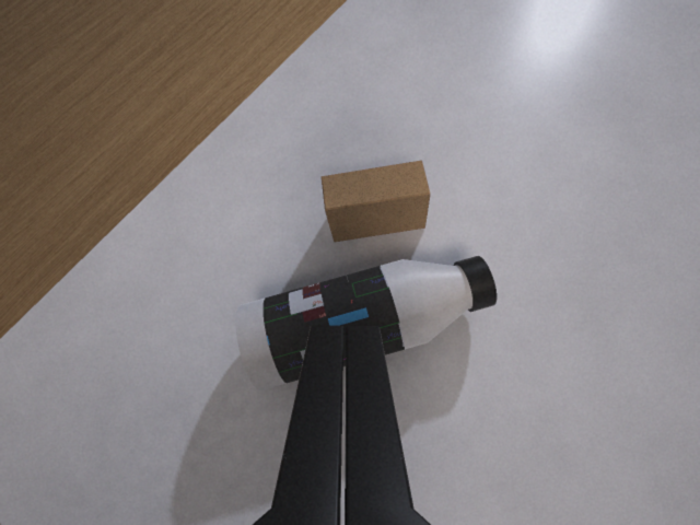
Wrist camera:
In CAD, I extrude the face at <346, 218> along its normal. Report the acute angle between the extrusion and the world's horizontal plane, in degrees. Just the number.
0
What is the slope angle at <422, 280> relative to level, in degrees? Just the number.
24
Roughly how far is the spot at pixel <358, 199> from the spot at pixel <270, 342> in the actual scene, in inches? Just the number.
4
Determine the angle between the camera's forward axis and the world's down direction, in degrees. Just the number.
25
